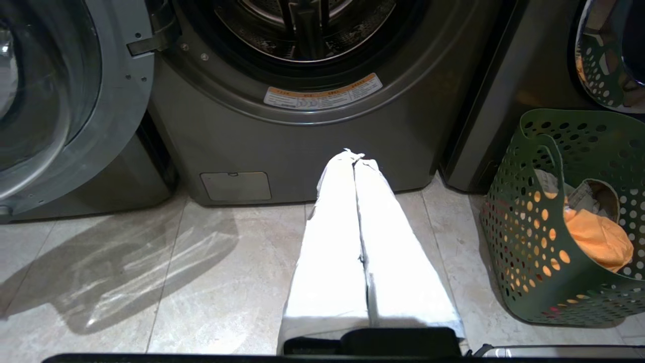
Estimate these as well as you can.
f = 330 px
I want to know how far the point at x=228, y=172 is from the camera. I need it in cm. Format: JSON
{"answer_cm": 77.8}
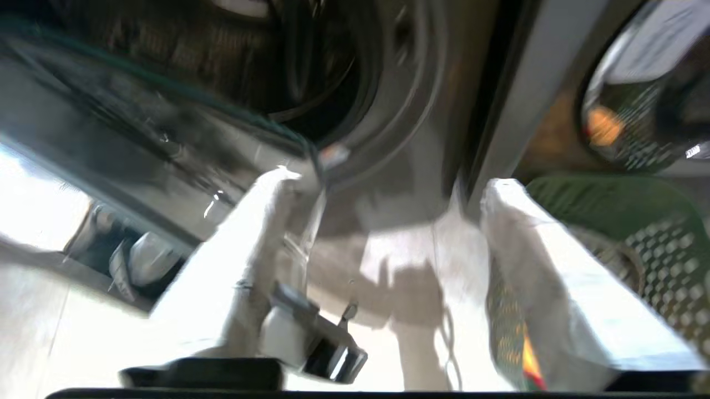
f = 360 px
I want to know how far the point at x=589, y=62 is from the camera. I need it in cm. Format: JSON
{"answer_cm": 36.2}
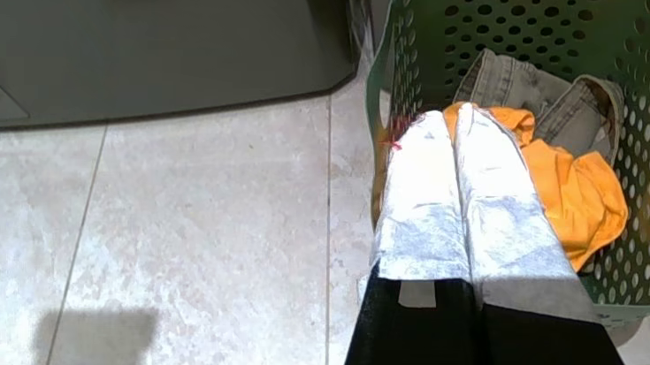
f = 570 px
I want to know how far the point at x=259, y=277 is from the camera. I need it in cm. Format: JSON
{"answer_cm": 74.5}
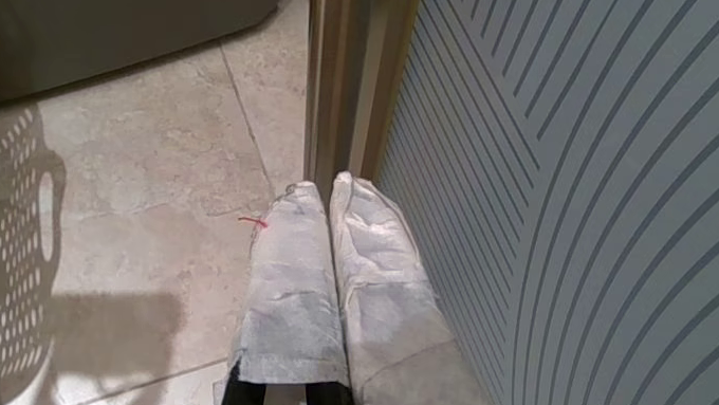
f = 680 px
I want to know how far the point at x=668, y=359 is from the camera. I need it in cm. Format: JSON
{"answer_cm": 25.3}
